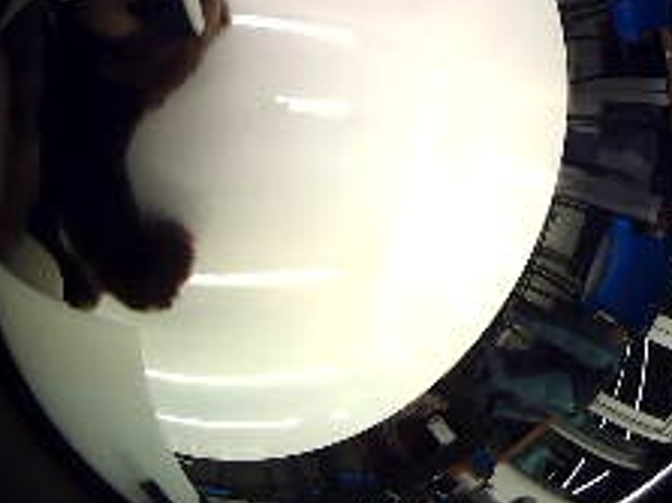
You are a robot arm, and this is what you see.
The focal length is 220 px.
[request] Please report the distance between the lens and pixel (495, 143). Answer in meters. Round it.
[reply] ~0.14 meters
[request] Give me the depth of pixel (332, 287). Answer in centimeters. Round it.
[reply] ~16 centimeters
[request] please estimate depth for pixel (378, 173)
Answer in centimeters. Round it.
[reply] ~13 centimeters
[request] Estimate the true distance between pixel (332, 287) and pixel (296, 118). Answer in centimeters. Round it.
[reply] ~11 centimeters
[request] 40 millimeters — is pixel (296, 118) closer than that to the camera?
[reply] No
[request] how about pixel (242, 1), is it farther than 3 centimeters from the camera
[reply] Yes
